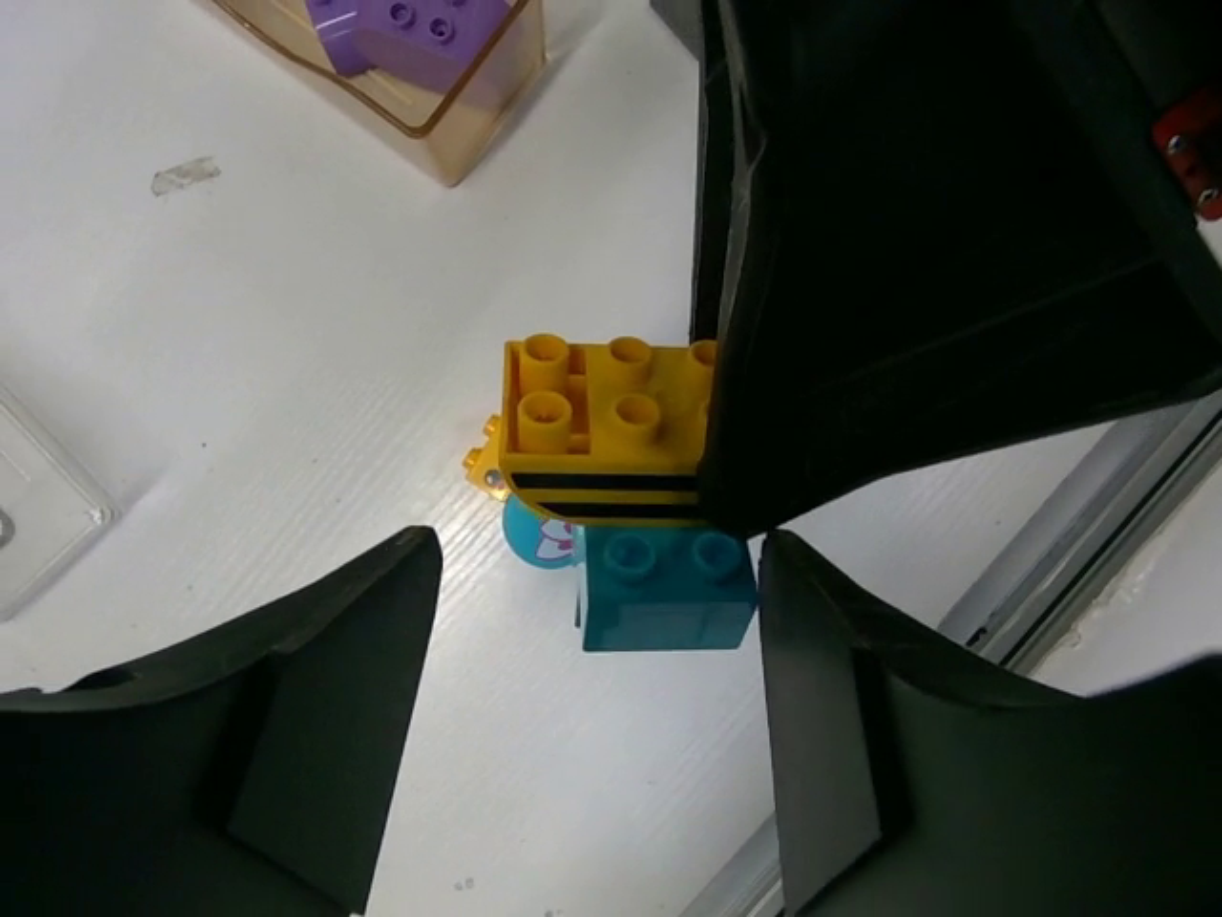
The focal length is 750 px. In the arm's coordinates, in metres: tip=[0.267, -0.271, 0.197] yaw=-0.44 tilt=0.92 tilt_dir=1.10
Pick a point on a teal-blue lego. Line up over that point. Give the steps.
Teal-blue lego: at (663, 587)
Where the gripper would land: (580, 549)
Offset right in the picture ≈ 0.015 m
Offset up in the picture ≈ -0.005 m
Picture right, in the arm's axes = (cos(yaw), sin(yaw)) = (cos(-0.44), sin(-0.44)) = (0.905, -0.426)
Picture up, in the arm's axes = (-sin(yaw), cos(yaw)) = (0.426, 0.905)
Move = offset right * picture right + offset up * picture up = 0.015 * (0.905, -0.426) + (-0.005) * (0.426, 0.905) = (0.011, -0.011) m
Target = tip + move = (0.267, -0.271) + (0.011, -0.011) = (0.278, -0.282) m
Distance to move = sqrt(0.011^2 + (-0.011)^2) = 0.016 m
Lined up already (within 0.02 m)? 0.016 < 0.02, so yes
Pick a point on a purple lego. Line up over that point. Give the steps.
Purple lego: at (350, 62)
Where the gripper would land: (580, 549)
Offset right in the picture ≈ -0.102 m
Offset up in the picture ≈ 0.195 m
Picture right, in the arm's axes = (cos(yaw), sin(yaw)) = (cos(-0.44), sin(-0.44)) = (0.905, -0.426)
Picture up, in the arm's axes = (-sin(yaw), cos(yaw)) = (0.426, 0.905)
Move = offset right * picture right + offset up * picture up = -0.102 * (0.905, -0.426) + 0.195 * (0.426, 0.905) = (-0.009, 0.220) m
Target = tip + move = (0.267, -0.271) + (-0.009, 0.220) = (0.258, -0.051) m
Distance to move = sqrt((-0.009)^2 + 0.220^2) = 0.220 m
Lined up already (within 0.02 m)? 0.220 >= 0.02, so no
